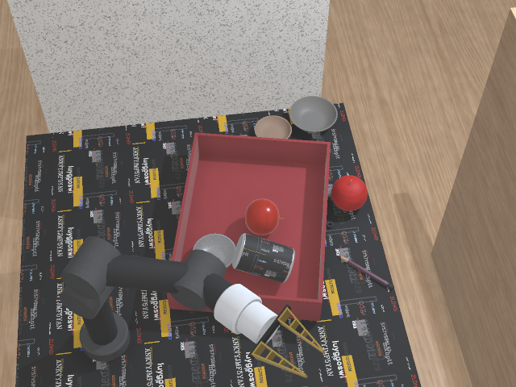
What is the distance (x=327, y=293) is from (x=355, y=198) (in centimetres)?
21.2

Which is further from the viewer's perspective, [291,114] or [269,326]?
[291,114]

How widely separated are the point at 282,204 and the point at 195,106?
2.018 ft

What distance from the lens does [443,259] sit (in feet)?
8.08

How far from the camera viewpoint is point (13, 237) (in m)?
2.63

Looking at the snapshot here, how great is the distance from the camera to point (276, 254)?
1.58 m

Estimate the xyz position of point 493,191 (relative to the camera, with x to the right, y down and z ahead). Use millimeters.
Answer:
(585, -5, 1997)

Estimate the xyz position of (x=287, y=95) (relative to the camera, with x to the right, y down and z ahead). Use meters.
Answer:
(0.083, -0.277, 2.269)

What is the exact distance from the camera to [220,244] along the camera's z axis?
167.6cm

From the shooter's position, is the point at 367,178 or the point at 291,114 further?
the point at 367,178

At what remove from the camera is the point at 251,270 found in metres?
1.58

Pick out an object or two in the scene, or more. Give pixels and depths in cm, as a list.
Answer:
- pencil [368, 273]: 163.7 cm

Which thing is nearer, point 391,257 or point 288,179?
point 288,179

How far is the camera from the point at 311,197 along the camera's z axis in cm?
175.8

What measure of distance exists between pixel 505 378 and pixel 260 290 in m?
0.81

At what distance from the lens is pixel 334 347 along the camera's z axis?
1.55 metres

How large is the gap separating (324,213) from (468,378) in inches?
38.56

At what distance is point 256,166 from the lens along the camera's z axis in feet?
5.94
